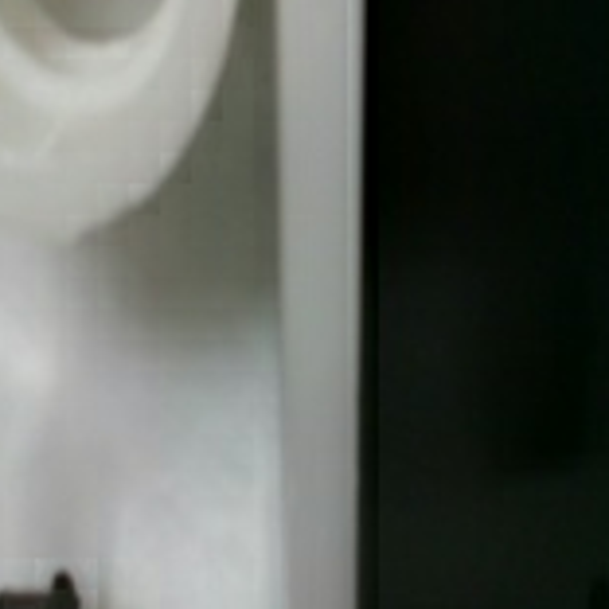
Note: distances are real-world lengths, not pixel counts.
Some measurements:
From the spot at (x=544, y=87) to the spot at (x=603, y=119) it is 0.9 centimetres.
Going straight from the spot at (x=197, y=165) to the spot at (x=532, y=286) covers 4.9 centimetres.
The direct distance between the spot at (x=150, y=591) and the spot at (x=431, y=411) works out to 4.4 centimetres.
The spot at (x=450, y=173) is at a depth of 8.5 centimetres.
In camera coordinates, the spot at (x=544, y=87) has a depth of 8.3 centimetres.
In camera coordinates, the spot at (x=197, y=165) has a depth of 7.9 centimetres.
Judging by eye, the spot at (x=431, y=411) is 9.3 centimetres from the camera.
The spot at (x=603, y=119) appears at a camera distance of 8.5 centimetres.
